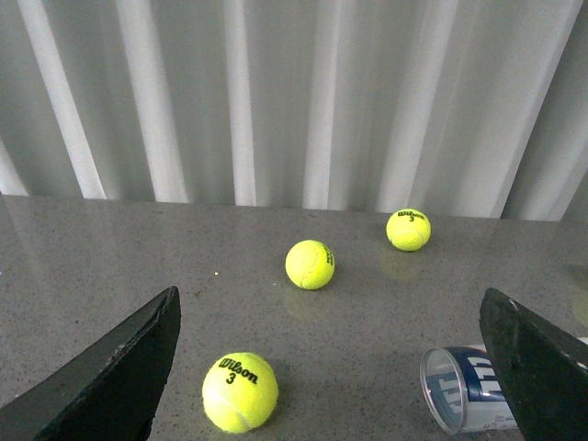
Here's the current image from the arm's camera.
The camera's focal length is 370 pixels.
depth of the tennis can at pixel x=463, y=389 -> I'd say 299 mm.
depth of the Wilson ball at pixel x=240, y=392 -> I'd say 310 mm.
depth of point x=358, y=303 -> I'd say 495 mm.
depth of point x=506, y=223 -> I'd say 713 mm.
depth of point x=535, y=43 -> I'd say 549 mm.
depth of point x=503, y=288 -> I'd say 541 mm.
